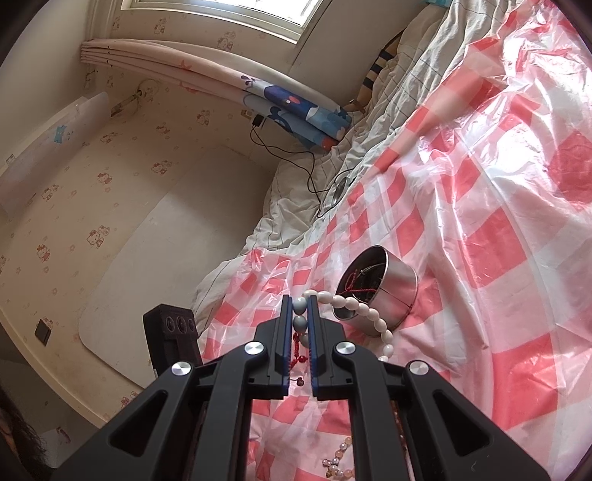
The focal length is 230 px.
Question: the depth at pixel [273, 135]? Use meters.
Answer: I'd estimate 1.131 meters.

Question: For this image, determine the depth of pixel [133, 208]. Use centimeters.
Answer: Somewhere near 93.7 centimeters.

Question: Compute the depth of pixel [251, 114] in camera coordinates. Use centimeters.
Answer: It's 113.8 centimeters away.

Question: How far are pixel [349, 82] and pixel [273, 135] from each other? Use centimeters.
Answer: I'd say 47.6 centimeters.

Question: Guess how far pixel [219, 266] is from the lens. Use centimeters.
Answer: Depth: 70.0 centimeters.

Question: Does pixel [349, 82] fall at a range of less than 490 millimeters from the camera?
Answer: No.

